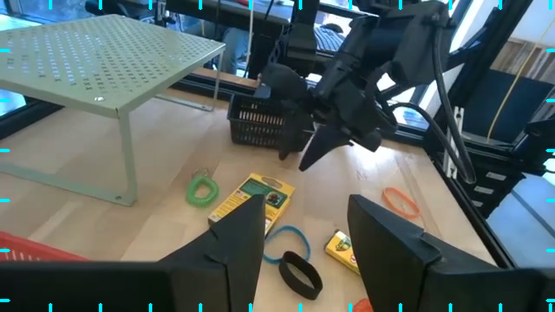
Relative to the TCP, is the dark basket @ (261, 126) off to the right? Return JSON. {"estimate": false}
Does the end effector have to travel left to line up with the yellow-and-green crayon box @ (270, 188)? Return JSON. {"estimate": true}
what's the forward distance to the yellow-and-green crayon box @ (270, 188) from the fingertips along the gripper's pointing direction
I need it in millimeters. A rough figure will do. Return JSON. {"estimate_mm": 265}
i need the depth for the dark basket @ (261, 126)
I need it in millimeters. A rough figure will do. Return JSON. {"estimate_mm": 469}
